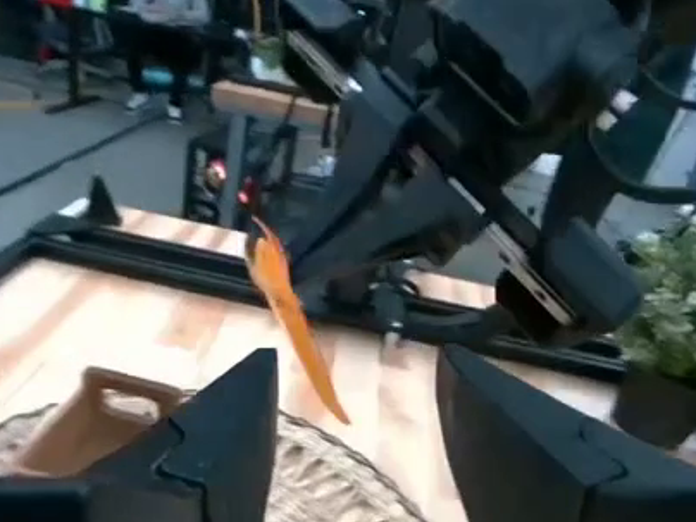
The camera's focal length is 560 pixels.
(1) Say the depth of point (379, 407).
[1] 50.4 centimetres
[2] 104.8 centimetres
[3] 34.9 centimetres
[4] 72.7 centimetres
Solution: [1] 50.4 centimetres
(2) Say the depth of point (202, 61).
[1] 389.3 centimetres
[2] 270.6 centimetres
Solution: [1] 389.3 centimetres
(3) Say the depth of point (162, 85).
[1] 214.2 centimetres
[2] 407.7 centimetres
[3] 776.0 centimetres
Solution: [2] 407.7 centimetres
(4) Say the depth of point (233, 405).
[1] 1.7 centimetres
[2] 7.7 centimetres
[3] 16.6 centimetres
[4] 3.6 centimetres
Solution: [2] 7.7 centimetres
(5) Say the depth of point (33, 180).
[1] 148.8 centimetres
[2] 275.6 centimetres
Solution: [2] 275.6 centimetres
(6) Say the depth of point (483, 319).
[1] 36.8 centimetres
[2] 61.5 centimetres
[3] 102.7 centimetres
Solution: [2] 61.5 centimetres
